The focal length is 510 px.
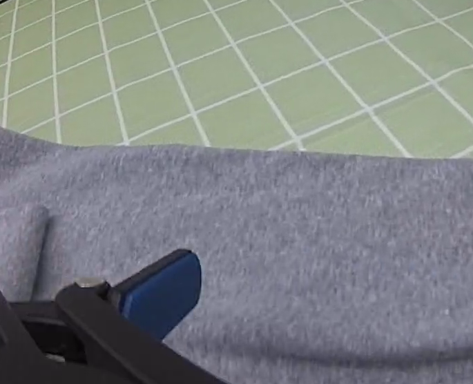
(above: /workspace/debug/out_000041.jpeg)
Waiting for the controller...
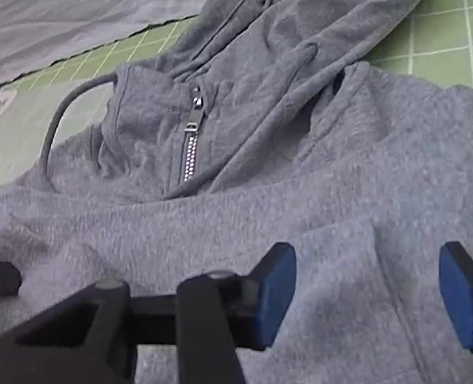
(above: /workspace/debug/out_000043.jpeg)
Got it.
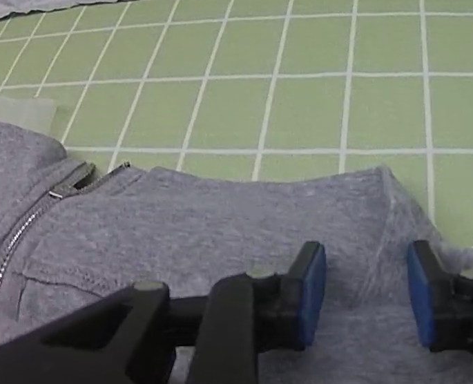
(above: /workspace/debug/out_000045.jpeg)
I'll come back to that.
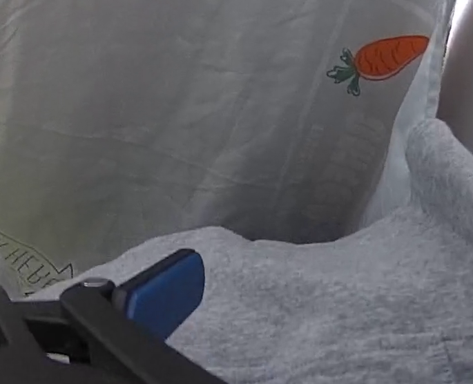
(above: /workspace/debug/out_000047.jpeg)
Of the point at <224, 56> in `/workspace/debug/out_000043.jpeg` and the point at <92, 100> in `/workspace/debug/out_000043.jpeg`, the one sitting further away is the point at <92, 100> in `/workspace/debug/out_000043.jpeg`.
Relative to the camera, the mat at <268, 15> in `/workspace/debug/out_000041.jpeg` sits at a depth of 0.314 m.
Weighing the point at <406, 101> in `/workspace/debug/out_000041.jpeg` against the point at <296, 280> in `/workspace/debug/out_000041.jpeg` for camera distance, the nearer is the point at <296, 280> in `/workspace/debug/out_000041.jpeg`.
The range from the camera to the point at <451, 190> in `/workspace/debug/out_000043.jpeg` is 0.184 m.
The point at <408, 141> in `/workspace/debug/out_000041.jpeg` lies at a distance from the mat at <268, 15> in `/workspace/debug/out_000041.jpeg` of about 0.141 m.
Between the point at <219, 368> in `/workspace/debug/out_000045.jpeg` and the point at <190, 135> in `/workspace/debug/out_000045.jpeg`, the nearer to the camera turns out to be the point at <219, 368> in `/workspace/debug/out_000045.jpeg`.
